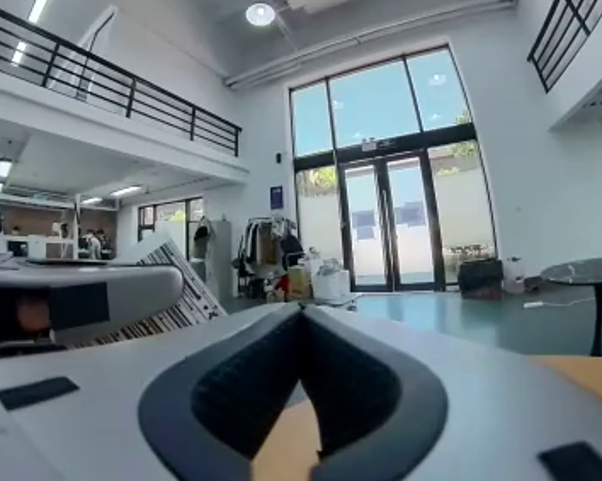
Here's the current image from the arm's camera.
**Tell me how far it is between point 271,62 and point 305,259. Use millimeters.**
3751 mm

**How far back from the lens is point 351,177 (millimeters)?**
4366 mm

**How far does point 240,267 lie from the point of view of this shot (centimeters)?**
471.1 cm

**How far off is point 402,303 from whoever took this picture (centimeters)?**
356.3 cm

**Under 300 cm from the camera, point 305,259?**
no

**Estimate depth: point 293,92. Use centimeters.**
472.8 cm

